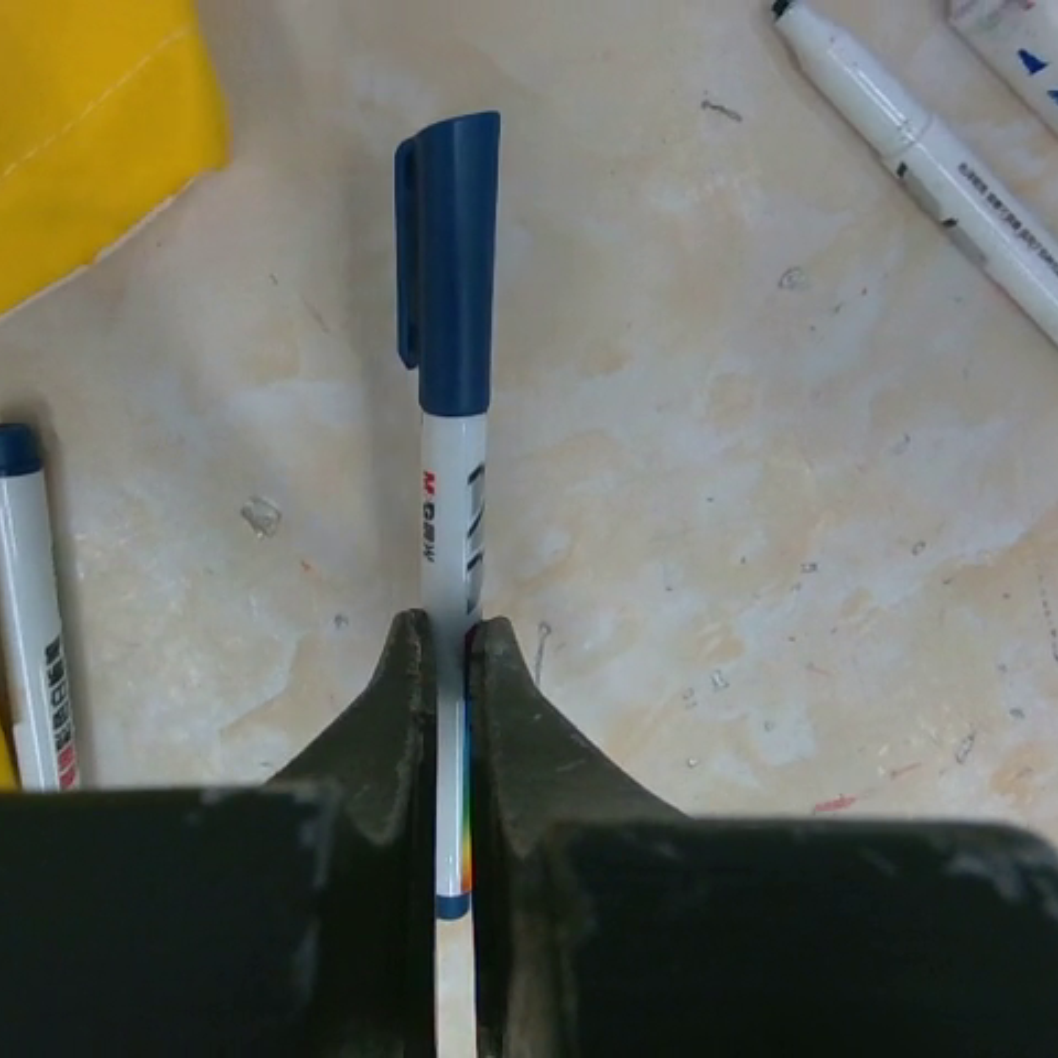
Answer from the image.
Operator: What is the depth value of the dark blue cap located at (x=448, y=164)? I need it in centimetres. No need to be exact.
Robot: 12 centimetres
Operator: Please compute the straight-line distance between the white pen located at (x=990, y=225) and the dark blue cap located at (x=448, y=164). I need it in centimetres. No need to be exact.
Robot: 9 centimetres
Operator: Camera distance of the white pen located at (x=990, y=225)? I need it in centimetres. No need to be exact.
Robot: 14 centimetres
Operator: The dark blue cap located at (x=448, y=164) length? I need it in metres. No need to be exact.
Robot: 0.04 metres
